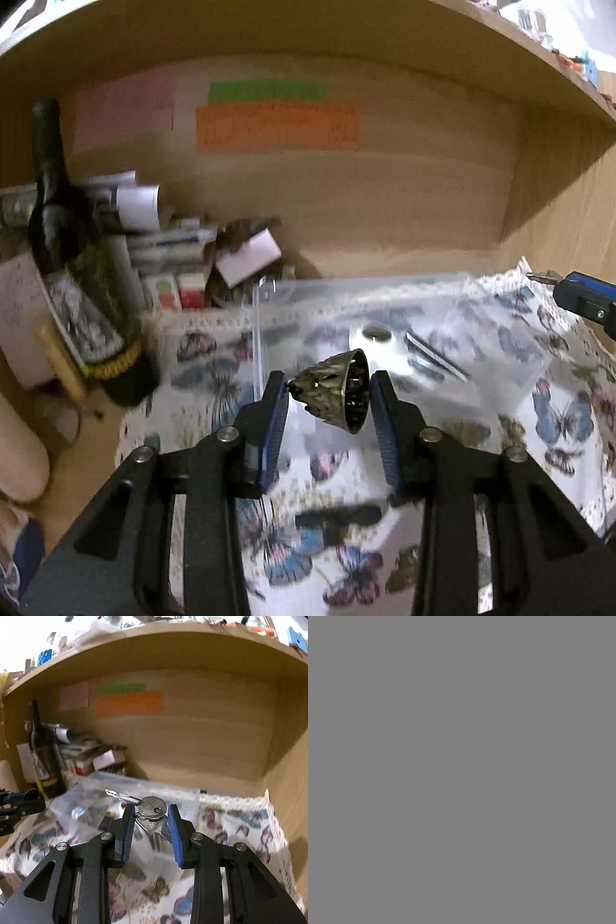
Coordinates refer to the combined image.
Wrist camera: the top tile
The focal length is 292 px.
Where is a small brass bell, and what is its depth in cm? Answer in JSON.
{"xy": [337, 393], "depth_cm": 11.5}
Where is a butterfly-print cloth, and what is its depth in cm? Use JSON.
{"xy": [567, 378], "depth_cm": 28.0}
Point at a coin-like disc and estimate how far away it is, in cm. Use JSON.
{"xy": [376, 332], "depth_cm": 29.2}
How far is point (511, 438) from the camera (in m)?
0.22
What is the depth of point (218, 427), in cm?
22.7
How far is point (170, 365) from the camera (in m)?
0.27
